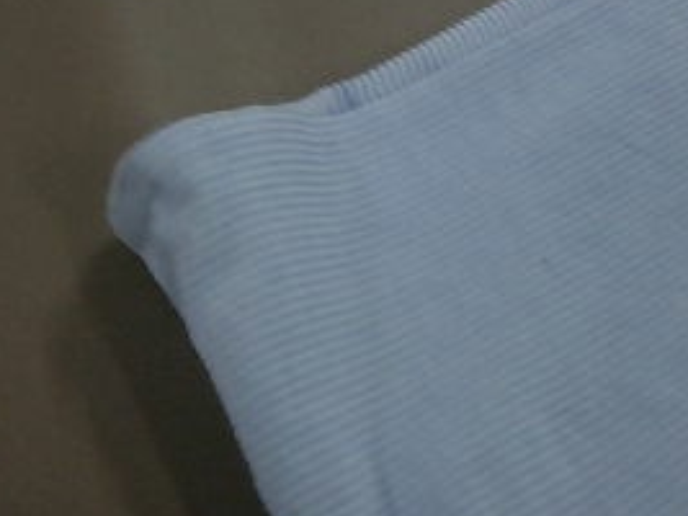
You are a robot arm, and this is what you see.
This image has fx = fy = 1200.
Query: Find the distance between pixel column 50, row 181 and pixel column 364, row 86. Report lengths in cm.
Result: ~8.7 centimetres.
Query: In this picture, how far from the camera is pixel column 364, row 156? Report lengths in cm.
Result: ~30.9 centimetres.
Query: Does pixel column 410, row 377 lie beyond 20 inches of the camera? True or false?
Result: False.
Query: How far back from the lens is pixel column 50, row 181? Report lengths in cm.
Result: ~29.8 centimetres.
